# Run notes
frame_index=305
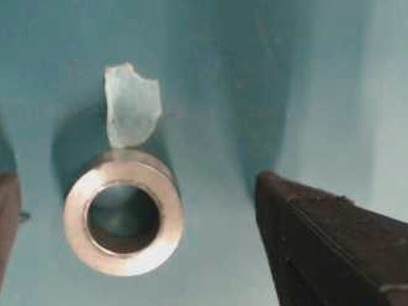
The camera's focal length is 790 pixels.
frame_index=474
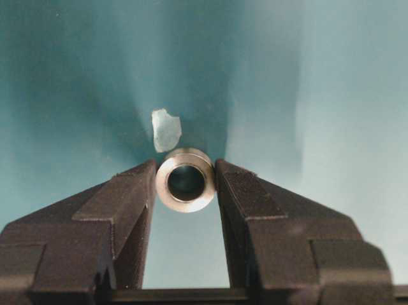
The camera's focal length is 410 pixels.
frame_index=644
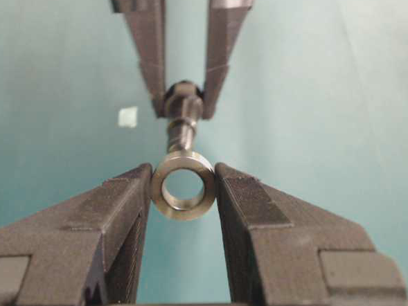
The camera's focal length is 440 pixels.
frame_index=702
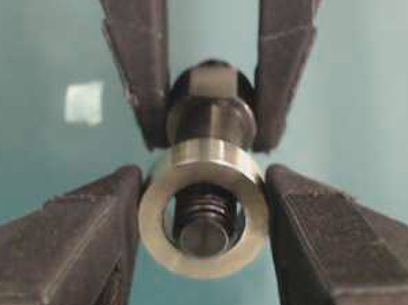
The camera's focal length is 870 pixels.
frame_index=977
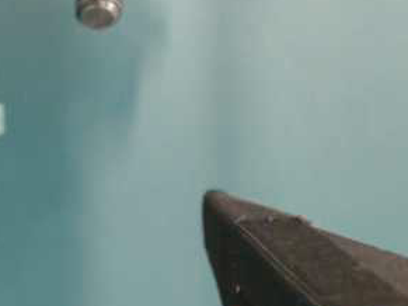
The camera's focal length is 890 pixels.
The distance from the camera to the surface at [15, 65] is 28.2 cm.
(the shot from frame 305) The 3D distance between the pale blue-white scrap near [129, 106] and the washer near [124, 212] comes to 2.3 cm.
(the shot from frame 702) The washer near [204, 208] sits 15.4 cm from the camera.
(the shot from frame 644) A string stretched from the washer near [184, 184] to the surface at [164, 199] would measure 10.3 cm.
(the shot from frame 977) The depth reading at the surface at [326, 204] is 28.6 cm.
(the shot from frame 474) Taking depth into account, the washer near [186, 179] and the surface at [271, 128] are 4.2 cm apart.
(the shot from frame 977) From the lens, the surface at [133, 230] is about 27.0 cm away.
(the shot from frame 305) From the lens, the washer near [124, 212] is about 17.1 cm away.
